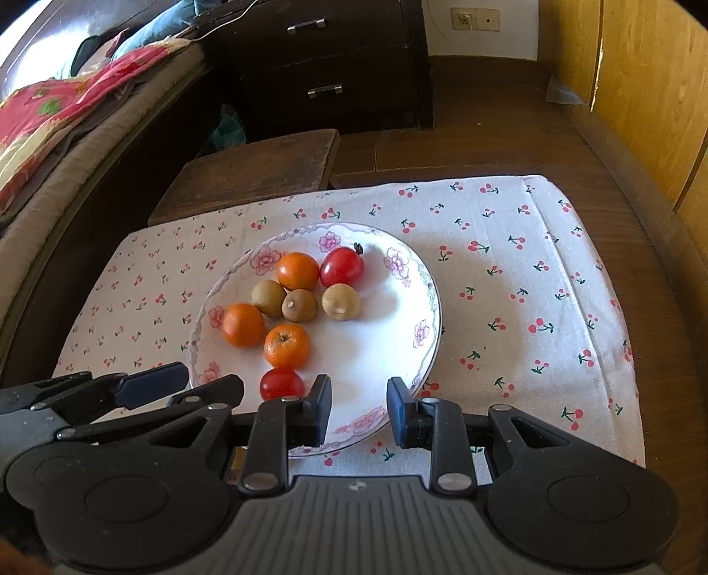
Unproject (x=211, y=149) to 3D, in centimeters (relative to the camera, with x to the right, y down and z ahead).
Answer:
(-37.8, -41.2, 72.6)

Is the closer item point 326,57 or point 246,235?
point 246,235

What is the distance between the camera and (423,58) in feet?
2.097

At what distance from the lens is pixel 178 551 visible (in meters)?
0.034

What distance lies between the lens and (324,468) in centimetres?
19.5

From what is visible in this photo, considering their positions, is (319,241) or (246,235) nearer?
(319,241)

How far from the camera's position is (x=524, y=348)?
8.19 inches

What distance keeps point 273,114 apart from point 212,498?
38.08 inches

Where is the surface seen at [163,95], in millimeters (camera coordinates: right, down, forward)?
(-427, -468, 521)

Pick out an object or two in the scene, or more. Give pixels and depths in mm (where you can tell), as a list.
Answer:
- dark wooden stool (260, 172): 401 mm
- cloth (531, 287): 231 mm
- longan (340, 301): 231 mm
- bed (66, 115)
- white floral plate (398, 327): 228 mm
- orange (243, 324): 234 mm

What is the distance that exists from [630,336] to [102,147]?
3.191 ft

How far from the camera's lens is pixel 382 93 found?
0.743 m

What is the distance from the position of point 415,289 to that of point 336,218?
0.137 meters

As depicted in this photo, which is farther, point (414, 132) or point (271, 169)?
point (414, 132)

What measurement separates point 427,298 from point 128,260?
395mm

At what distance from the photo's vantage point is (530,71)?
2.840ft

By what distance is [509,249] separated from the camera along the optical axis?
25.5 centimetres

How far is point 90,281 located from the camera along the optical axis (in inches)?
15.35
